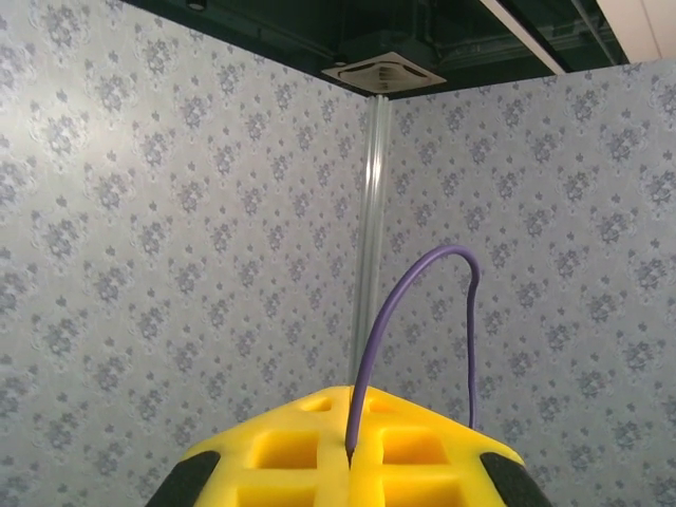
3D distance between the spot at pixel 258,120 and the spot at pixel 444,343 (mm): 568
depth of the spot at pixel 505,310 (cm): 77
